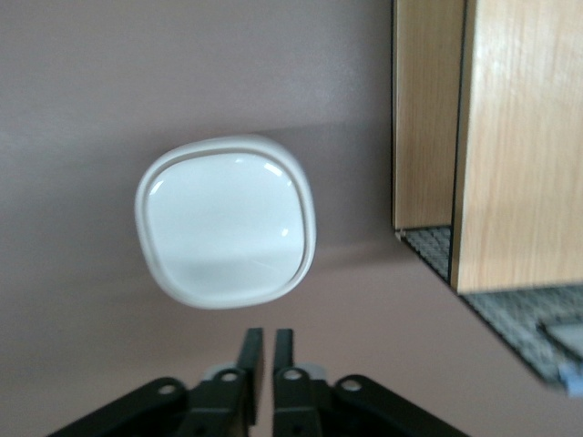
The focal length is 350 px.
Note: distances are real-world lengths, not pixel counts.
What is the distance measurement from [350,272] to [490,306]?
0.647 ft

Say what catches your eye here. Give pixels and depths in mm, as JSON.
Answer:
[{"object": "closed bin", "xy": [227, 232], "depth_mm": 267}]

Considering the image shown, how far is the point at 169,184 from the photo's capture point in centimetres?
25.4

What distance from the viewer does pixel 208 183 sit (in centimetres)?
25.6

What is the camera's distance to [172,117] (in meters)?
0.373

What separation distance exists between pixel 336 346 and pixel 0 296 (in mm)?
421

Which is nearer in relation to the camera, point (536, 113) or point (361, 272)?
point (536, 113)

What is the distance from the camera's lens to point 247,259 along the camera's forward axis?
27.4 cm

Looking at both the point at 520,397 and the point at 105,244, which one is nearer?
the point at 105,244

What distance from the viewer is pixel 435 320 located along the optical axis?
0.459m

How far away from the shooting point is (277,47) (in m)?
0.357

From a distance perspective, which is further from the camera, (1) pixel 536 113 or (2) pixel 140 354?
(2) pixel 140 354

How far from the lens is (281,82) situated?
1.203 feet

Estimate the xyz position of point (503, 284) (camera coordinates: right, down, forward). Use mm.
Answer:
(145, 46, 243)

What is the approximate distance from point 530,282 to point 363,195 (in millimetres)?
197

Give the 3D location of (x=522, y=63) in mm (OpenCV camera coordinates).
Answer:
(131, -90, 201)

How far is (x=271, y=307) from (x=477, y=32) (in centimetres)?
35.4

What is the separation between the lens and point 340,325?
1.491 ft
